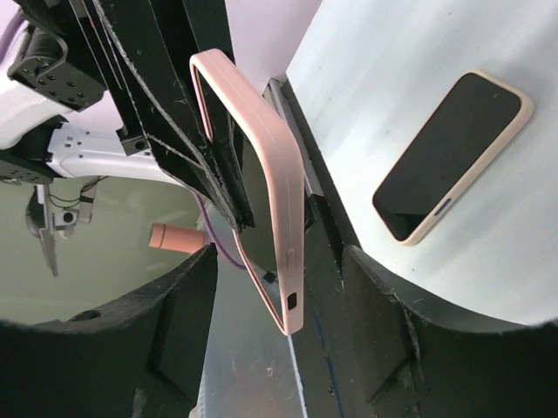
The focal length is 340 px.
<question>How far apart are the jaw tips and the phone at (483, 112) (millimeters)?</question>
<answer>Around 212 millimeters, I'd say.</answer>
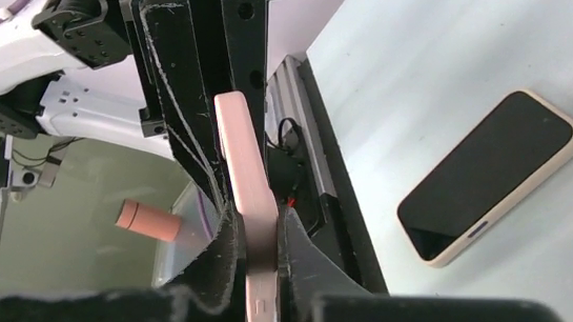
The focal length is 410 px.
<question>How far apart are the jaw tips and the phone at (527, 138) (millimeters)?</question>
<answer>Around 243 millimeters, I'd say.</answer>
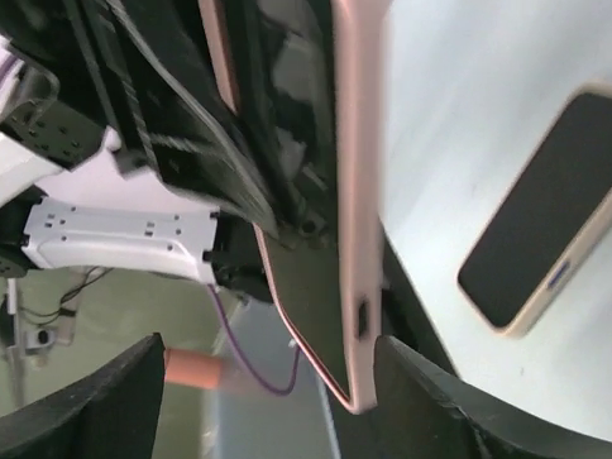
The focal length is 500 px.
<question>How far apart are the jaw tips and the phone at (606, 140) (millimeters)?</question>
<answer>Around 238 millimeters, I'd say.</answer>
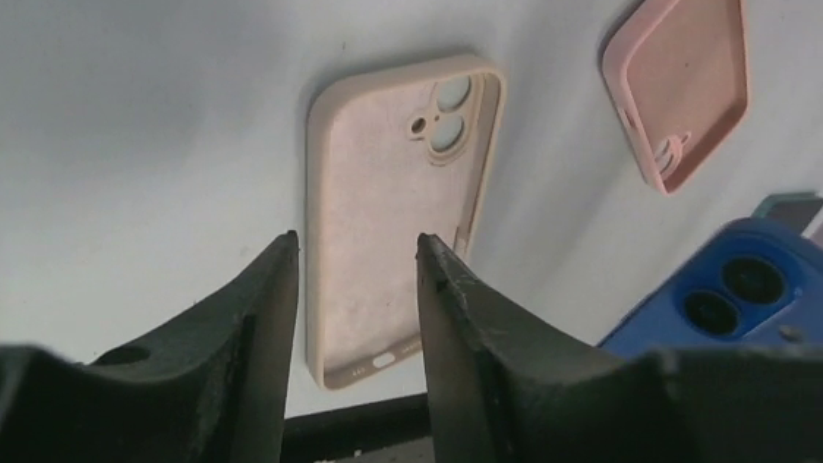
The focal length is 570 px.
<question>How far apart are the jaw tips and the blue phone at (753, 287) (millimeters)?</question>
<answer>Around 106 millimeters, I'd say.</answer>
